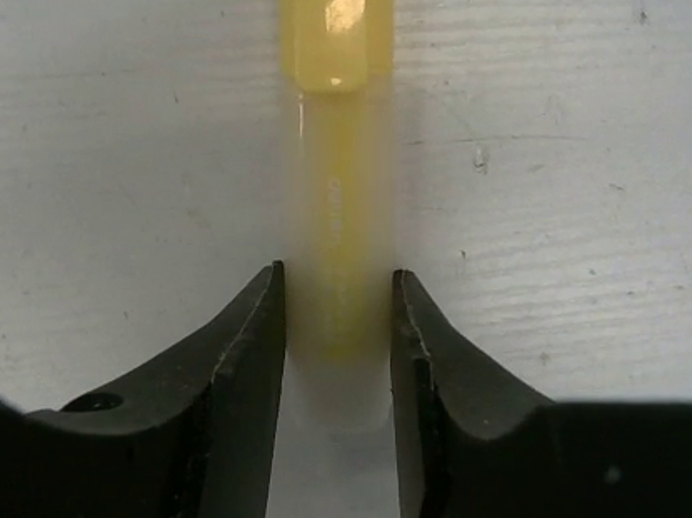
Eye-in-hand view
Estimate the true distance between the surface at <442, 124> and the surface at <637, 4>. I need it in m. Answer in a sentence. Between the surface at <442, 124> and the surface at <637, 4>, the distance is 0.050 m.
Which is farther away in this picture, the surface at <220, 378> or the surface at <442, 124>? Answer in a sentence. Seen from the camera, of the surface at <220, 378> and the surface at <442, 124> the further one is the surface at <442, 124>.
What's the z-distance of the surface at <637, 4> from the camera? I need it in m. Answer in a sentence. The z-distance from the camera to the surface at <637, 4> is 0.138 m.
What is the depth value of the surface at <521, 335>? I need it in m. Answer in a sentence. In camera coordinates, the surface at <521, 335> has a depth of 0.154 m.
